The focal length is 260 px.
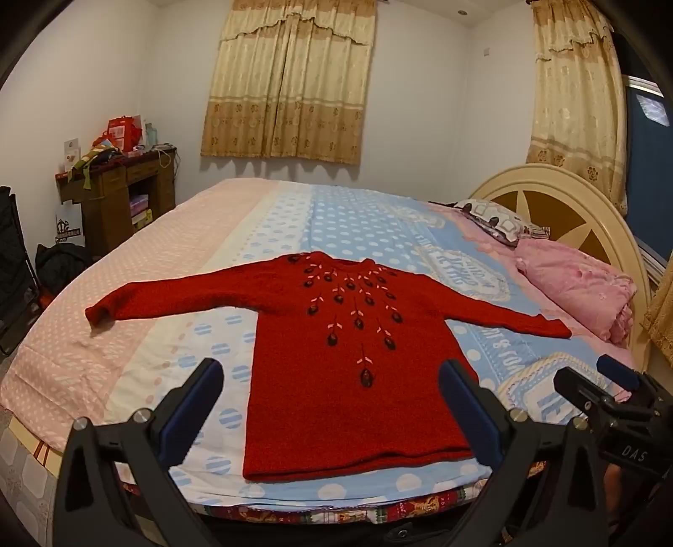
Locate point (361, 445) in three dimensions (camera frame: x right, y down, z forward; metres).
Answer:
(0.038, 0.192, 0.269)

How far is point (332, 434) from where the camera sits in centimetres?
28.0

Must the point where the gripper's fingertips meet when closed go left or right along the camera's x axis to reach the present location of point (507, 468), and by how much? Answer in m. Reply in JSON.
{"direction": "right", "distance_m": 0.047}

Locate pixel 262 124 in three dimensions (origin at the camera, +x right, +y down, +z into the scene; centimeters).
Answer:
(-60.5, -147.5, 194.2)

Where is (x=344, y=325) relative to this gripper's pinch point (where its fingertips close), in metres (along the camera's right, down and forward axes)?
(0.027, 0.032, 0.321)

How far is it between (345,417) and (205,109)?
2.733 meters

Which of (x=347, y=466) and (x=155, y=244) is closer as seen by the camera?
(x=347, y=466)

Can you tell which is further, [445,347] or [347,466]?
[445,347]

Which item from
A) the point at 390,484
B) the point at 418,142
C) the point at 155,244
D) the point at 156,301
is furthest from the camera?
the point at 418,142

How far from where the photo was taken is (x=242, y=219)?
844 millimetres

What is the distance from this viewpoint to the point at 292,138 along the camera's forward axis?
2.022m

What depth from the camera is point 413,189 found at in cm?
238.9

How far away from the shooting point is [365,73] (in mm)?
1723

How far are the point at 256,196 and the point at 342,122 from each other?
4.753ft

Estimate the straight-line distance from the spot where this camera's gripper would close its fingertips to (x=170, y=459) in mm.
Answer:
92

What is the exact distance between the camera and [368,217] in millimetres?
1042

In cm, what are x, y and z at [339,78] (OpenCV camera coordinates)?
(9.2, -187.1, 175.1)

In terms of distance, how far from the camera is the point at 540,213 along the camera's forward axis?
111.4 cm

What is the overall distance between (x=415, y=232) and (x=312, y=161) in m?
1.677

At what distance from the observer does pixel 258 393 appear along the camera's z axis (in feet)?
1.034

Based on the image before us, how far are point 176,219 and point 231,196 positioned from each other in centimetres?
35.6

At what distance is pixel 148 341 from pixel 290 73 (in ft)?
7.926

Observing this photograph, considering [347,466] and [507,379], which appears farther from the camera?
[507,379]

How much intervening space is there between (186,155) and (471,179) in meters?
2.741

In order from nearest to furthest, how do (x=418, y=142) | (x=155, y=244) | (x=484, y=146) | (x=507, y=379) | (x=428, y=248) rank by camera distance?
(x=507, y=379)
(x=155, y=244)
(x=428, y=248)
(x=484, y=146)
(x=418, y=142)

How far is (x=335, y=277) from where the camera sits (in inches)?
23.33

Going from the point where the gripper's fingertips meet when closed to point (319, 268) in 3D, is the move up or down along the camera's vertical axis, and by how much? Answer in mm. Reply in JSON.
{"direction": "up", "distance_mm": 80}
